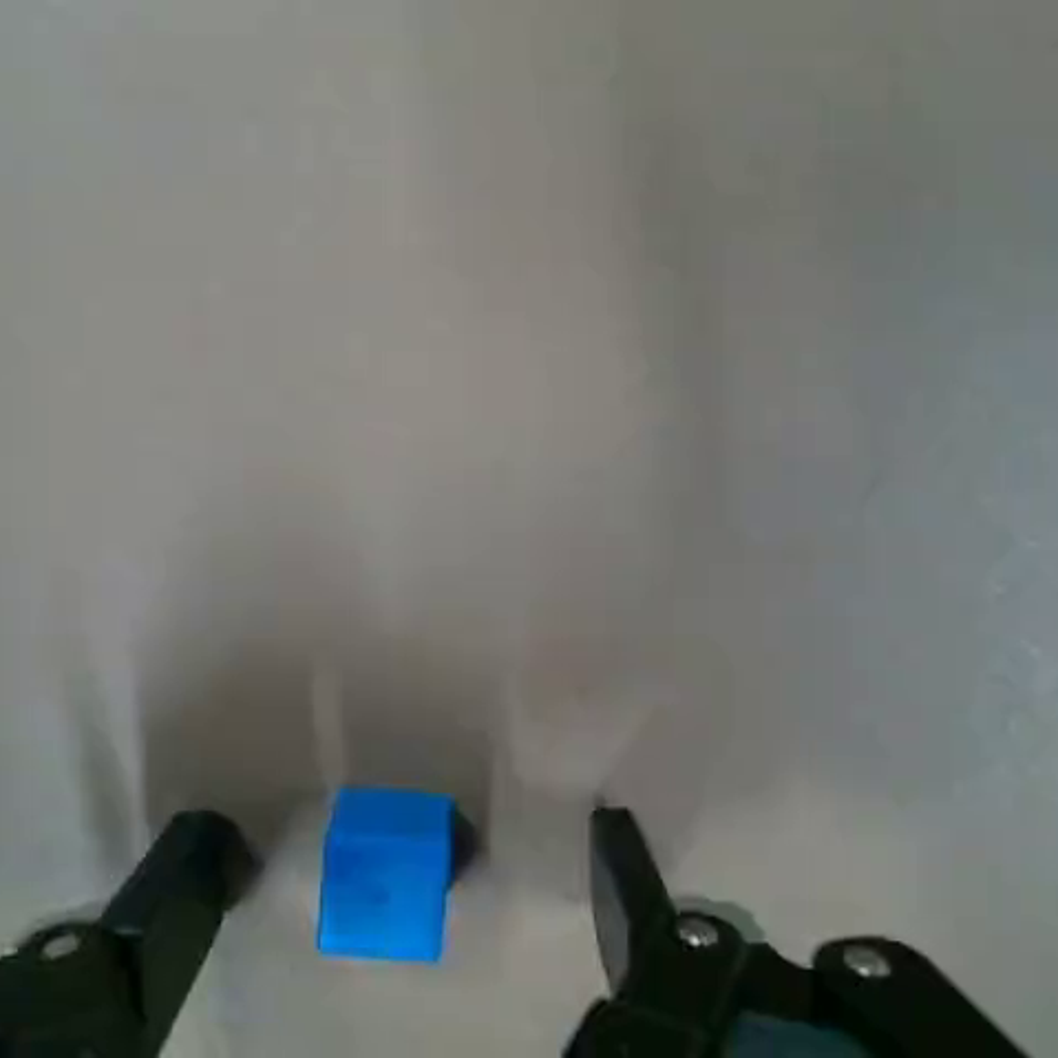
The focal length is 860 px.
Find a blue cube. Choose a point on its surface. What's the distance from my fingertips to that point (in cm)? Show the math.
Where the fingertips would meet: pixel (411, 831), depth ≈ 15.6 cm
Blue cube: pixel (387, 875), depth ≈ 13.0 cm
Ahead = object depth − fingertip depth = 13.0 − 15.6 = -2.6 cm
Right of the fingertips ≈ -0.2 cm
Down from the fingertips ≈ -0.2 cm
Distance = √(ahead² + right² + down²) = √((-2.6)² + (-0.2)² + (-0.2)²) = 2.6 cm
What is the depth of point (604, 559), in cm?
15.1
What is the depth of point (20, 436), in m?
0.143
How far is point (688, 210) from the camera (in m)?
0.147
